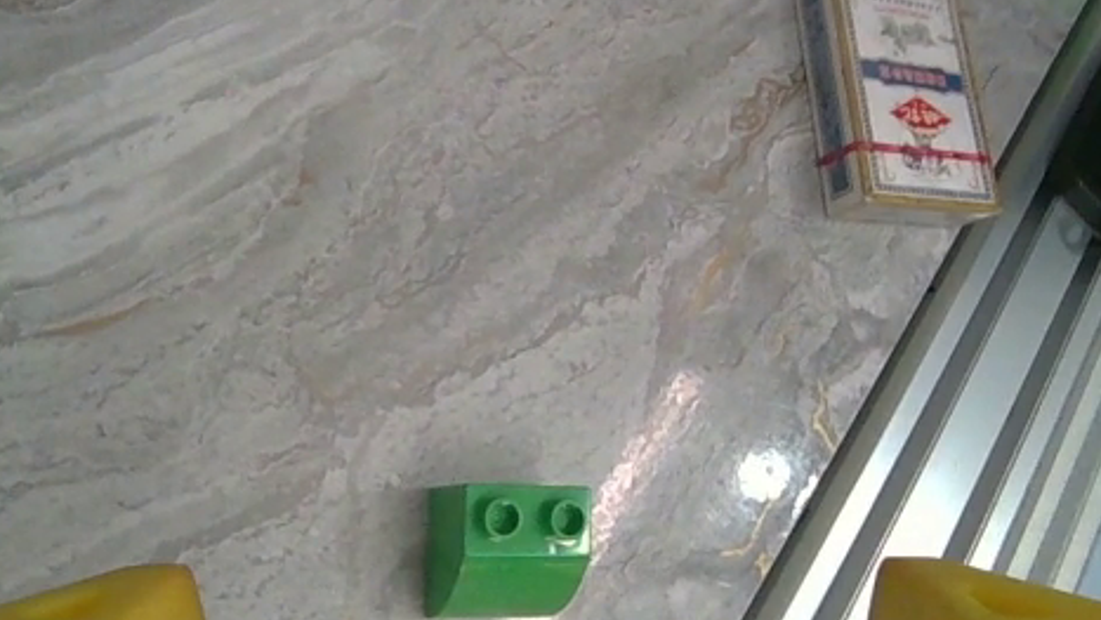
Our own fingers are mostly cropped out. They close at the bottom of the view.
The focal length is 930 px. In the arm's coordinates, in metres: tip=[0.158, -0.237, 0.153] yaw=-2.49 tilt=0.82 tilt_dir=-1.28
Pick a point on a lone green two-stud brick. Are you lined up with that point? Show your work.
Lone green two-stud brick: at (508, 548)
Where the gripper would land, going straight down: (317, 582)
Gap right in the picture ≈ 0.038 m
Gap up in the picture ≈ 0.009 m
Picture right, in the arm's axes = (cos(yaw), sin(yaw)) = (cos(-2.49), sin(-2.49)) = (-0.795, -0.606)
Picture up, in the arm's axes = (-sin(yaw), cos(yaw)) = (0.606, -0.795)
Move = gap right × picture right + gap up × picture up = 0.038 × (-0.795, -0.606) + 0.009 × (0.606, -0.795) = (-0.025, -0.030) m
Target = tip + move = (0.158, -0.237) + (-0.025, -0.030) = (0.133, -0.267) m
Distance to move = √((-0.025)² + (-0.030)²) = 0.039 m
Lined up (within 0.02 m)? 0.039 ≥ 0.02, so no
